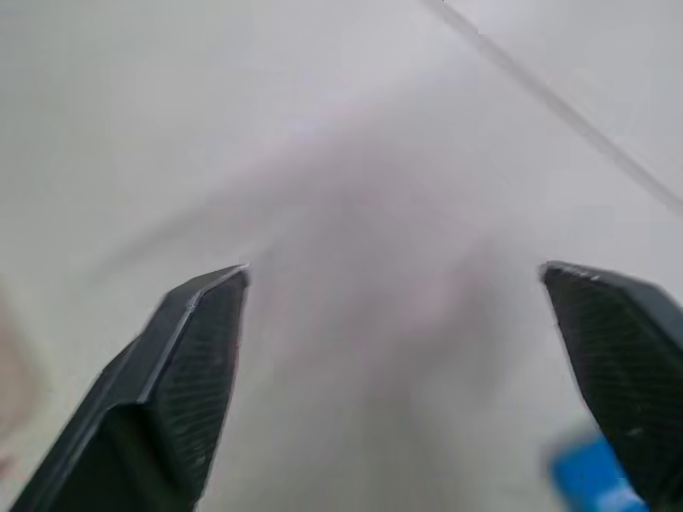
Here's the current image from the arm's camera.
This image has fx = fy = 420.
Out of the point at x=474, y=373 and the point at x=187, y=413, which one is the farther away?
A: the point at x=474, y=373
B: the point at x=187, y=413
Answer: A
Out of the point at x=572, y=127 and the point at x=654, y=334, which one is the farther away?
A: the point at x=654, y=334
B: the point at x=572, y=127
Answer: B
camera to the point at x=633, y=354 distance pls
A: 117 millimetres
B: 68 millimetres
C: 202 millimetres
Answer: B
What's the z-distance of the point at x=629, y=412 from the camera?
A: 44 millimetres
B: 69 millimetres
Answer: B
